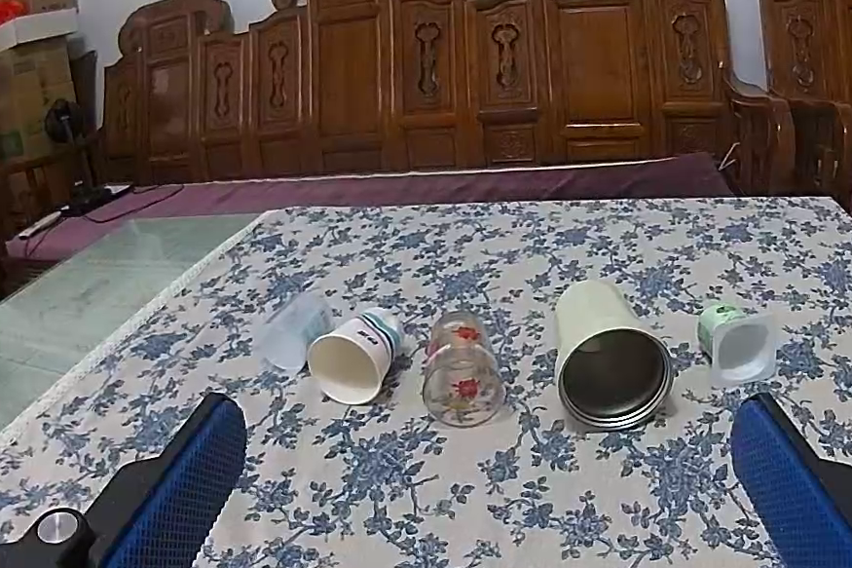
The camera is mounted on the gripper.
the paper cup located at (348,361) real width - 2.6 inches
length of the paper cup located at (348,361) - 3.6 inches
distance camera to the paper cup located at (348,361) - 20.0 inches
